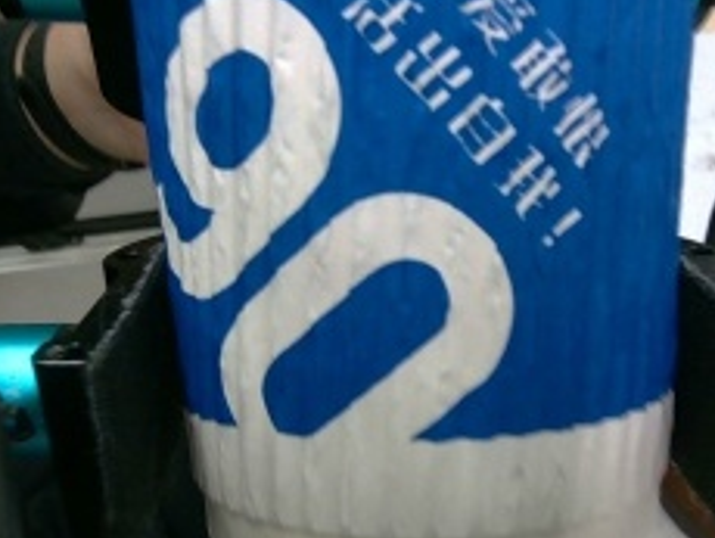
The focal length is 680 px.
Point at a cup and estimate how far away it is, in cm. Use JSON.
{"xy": [415, 91], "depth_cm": 6.4}
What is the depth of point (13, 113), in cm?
25.8
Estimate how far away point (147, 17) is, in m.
0.07
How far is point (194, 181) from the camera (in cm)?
7.3
